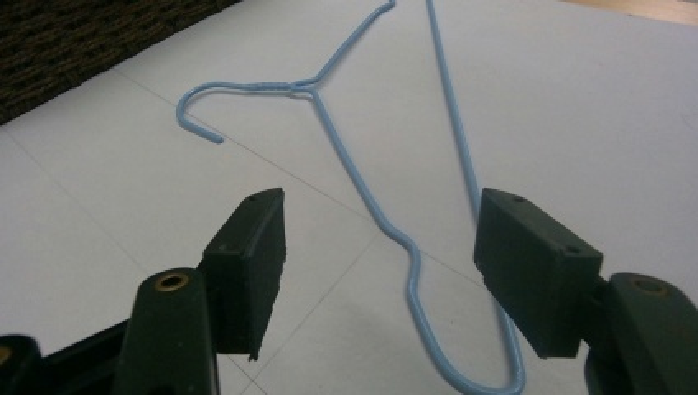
Find the distance between point (410, 257) and the camera.
Answer:
about 0.176 m
Compute the depth of point (478, 346) in camera coordinates.
Answer:
about 0.148 m
Now determine: point (591, 254) or point (354, 130), which is farther from the camera?
Answer:
point (354, 130)
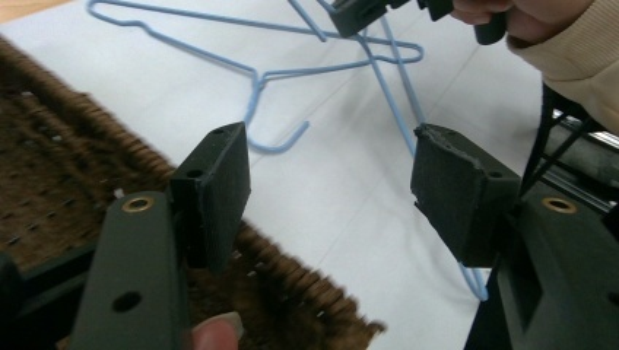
Find the distance between point (450, 264) and the camera.
Answer:
about 0.241 m
Compute the depth of point (438, 82) in camera coordinates.
Answer:
about 0.373 m
Now determine: point (320, 290) or point (374, 150), which is farther from the camera?
Answer:
point (374, 150)
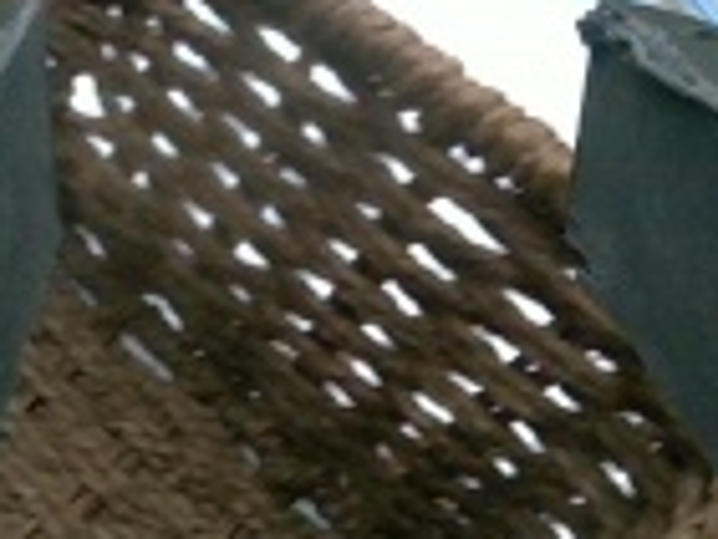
Find the distance between point (226, 63) and the camera.
Answer:
about 0.182 m
Compute the depth of point (129, 450) in camera coordinates.
Answer:
about 0.233 m
Now determine: point (491, 160) or point (633, 333), which is farther from the camera?
Answer:
point (491, 160)
